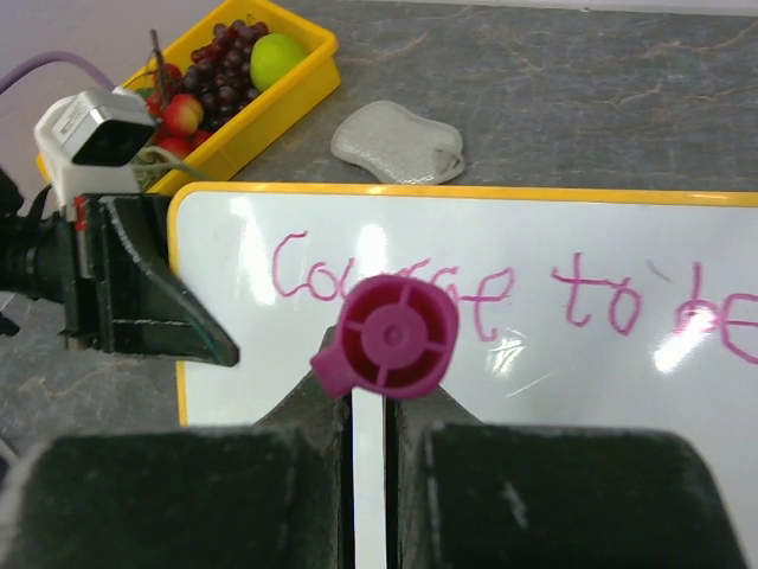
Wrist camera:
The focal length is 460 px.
- i wonder if the magenta marker is wider than 3 cm
Yes or no?
- no
- How far from the magenta marker near (x=396, y=334) is the writing near (x=325, y=283)? No need to be exact. Tell me briefly.
- 19 cm or so.
- Looking at this photo, is the writing near (x=325, y=283) or the magenta marker farther from where the picture was taken? Tell me briefly.
- The writing, it's more distant.
